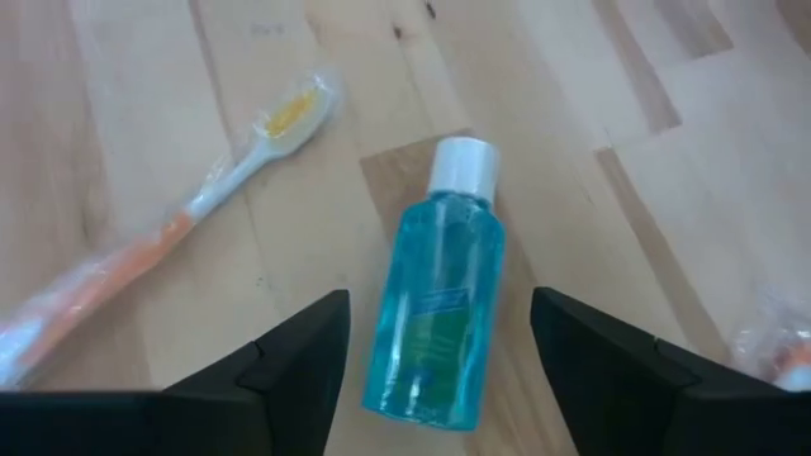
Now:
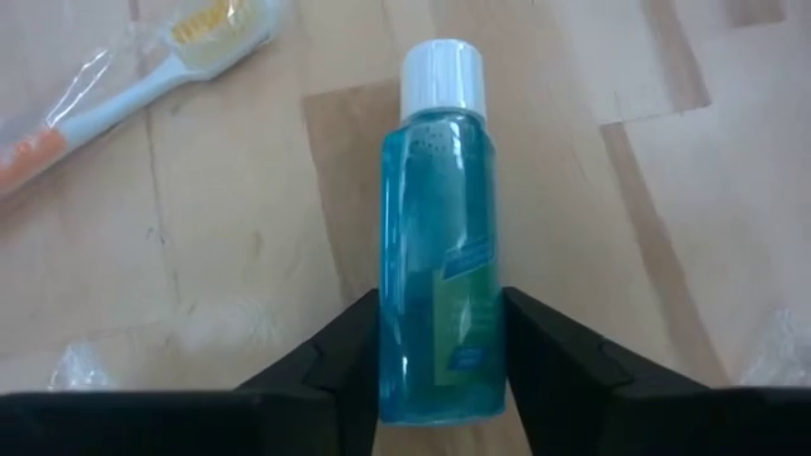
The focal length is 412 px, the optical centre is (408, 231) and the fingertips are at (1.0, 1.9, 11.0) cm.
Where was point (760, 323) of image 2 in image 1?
[747, 296]
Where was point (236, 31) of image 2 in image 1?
[307, 118]
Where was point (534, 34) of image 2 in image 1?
[532, 87]
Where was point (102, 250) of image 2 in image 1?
[225, 298]
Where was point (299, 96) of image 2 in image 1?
[357, 159]
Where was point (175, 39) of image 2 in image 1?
[266, 133]
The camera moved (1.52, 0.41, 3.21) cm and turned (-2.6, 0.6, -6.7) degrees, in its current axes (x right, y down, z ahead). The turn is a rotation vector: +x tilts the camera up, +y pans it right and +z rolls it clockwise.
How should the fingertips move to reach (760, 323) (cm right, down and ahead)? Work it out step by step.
Match in image 1: (747, 296)
Lens distortion: small
Corrected for the turn = (747, 296) rotated by (2.6, -0.6, 6.7) degrees = (728, 315)
Disparity in x = 728 - 760 = -32 px
Pixels from centre = 728 - 408 = 320 px
Depth = (focal length * move right - pixels from centre * move ahead) / disparity = (412 * 1.52 - 320 * 3.21) / (-32) = (626.24 - 1027.2) / (-32) = -400.96 / (-32) = 12.5 cm
Right of the camera ~ 10.9 cm
Down from the camera ~ 2.8 cm
Offset = (right, down, depth) - fingertips = (10.9, 2.8, 12.5) - (1.0, 1.9, 11.0) = (9.9, 0.9, 1.5) cm
Between the fingers? no
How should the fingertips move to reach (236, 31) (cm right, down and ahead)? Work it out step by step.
Match in image 1: (307, 118)
Lens distortion: small
Corrected for the turn = (307, 118) rotated by (2.6, -0.6, 6.7) degrees = (316, 86)
Disparity in x = 316 - 236 = 80 px
Pixels from centre = 316 - 408 = -92 px
Depth = (focal length * move right - pixels from centre * move ahead) / disparity = (412 * 1.52 - (-92) * 3.21) / 80 = (626.24 - (-295.32)) / 80 = 921.56 / 80 = 11.5 cm
Right of the camera = (x - centre x) * depth / focal length = (236 - 408) * 11.5 / 412 = -4.8 cm
Down from the camera = (y - centre y) * depth / focal length = (31 - 231) * 11.5 / 412 = -5.6 cm
Offset = (right, down, depth) - fingertips = (-4.8, -5.6, 11.5) - (1.0, 1.9, 11.0) = (-5.8, -7.5, 0.5) cm
Between the fingers? no
